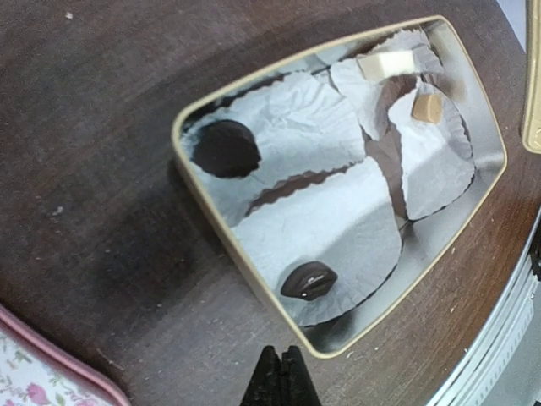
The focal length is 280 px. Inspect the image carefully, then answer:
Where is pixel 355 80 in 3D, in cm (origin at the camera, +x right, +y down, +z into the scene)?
(4.8, -8.1, 16.1)

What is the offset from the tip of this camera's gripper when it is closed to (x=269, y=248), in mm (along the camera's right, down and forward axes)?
(-6, -34, 51)

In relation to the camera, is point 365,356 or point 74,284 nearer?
point 74,284

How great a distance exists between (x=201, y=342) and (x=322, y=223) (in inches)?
3.59

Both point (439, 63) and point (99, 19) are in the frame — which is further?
point (439, 63)

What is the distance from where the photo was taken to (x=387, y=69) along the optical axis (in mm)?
152

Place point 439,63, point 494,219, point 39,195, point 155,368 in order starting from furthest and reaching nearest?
point 494,219, point 439,63, point 155,368, point 39,195

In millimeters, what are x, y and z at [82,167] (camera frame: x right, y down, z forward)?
(-97, -22, 117)

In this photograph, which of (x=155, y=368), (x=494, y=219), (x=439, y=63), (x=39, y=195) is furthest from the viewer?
(x=494, y=219)

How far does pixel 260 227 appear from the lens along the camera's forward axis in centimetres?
14.2

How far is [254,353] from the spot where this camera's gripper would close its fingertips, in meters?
0.064

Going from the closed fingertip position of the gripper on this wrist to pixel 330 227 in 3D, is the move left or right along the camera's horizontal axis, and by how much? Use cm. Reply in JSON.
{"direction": "right", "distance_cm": 2.7}

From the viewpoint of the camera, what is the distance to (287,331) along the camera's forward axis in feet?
0.510

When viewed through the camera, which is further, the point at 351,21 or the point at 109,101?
the point at 351,21

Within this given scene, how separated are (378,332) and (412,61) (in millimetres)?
190

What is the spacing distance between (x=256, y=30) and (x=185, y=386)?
0.211m

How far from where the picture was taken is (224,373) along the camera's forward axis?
0.143m

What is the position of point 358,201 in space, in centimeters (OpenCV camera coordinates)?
(4.6, -0.6, 15.8)

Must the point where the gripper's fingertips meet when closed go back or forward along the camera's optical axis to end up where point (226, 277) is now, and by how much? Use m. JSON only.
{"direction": "forward", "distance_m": 0.050}

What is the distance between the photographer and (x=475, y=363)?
0.233m

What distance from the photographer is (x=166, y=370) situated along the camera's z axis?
0.432ft

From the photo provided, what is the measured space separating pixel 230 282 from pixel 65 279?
0.088 meters

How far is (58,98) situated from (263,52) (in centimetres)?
11.7

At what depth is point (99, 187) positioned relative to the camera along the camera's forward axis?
121 mm

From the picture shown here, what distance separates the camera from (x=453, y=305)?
20.9cm

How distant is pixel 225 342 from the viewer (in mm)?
143

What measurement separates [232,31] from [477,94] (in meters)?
0.169
